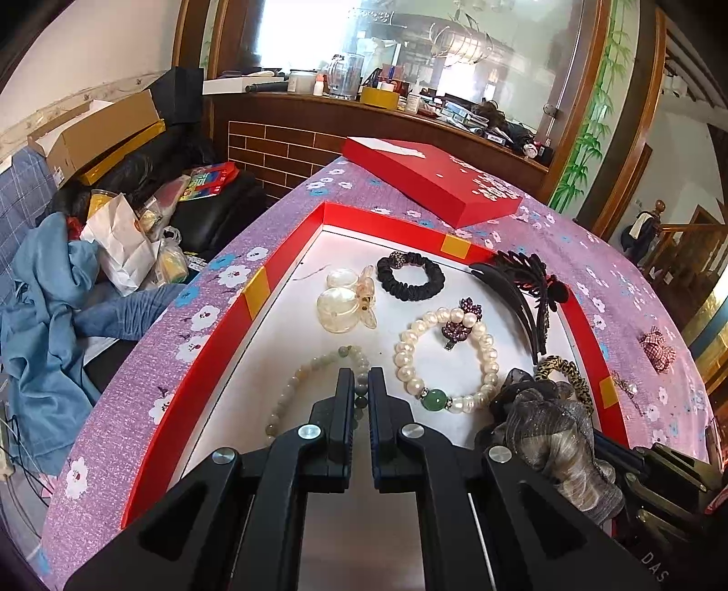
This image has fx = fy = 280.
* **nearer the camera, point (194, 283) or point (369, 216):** point (194, 283)
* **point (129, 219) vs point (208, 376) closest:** point (208, 376)
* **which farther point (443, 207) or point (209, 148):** point (209, 148)
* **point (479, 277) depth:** 23 cm
